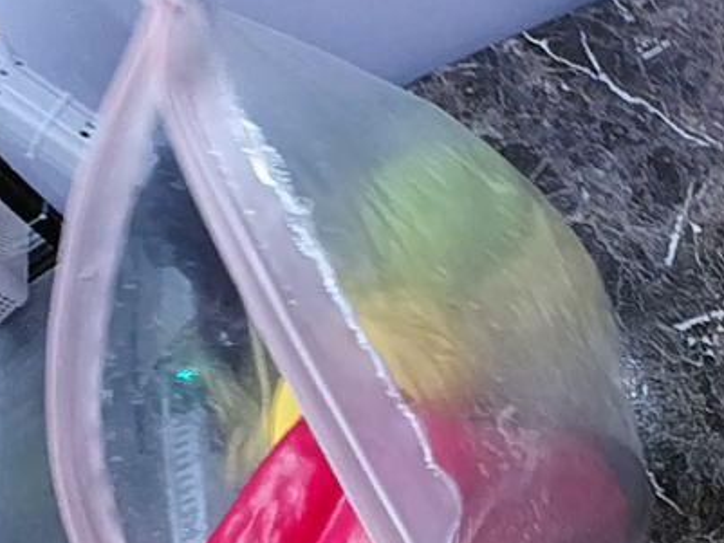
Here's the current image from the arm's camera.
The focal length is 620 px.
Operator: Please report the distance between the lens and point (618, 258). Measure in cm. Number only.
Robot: 44.2
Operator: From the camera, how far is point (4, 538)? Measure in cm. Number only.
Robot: 55.6
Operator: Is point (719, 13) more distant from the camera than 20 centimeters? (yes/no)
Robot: Yes
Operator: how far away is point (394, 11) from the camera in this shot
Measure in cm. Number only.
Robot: 65.8
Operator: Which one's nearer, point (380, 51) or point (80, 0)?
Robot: point (80, 0)
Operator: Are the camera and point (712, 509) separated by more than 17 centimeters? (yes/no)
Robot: Yes
